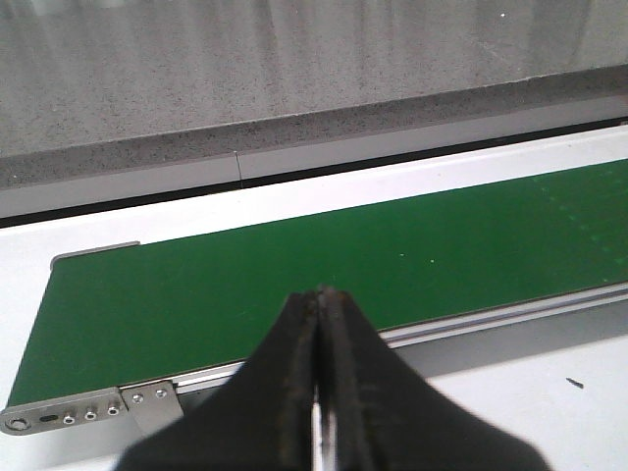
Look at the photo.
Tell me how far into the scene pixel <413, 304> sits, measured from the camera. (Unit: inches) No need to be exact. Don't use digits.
fourteen inches
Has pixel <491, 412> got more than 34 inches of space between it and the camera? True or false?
false
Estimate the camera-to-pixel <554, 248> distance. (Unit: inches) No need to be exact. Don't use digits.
sixteen inches
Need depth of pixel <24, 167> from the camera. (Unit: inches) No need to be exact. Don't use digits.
twenty-two inches
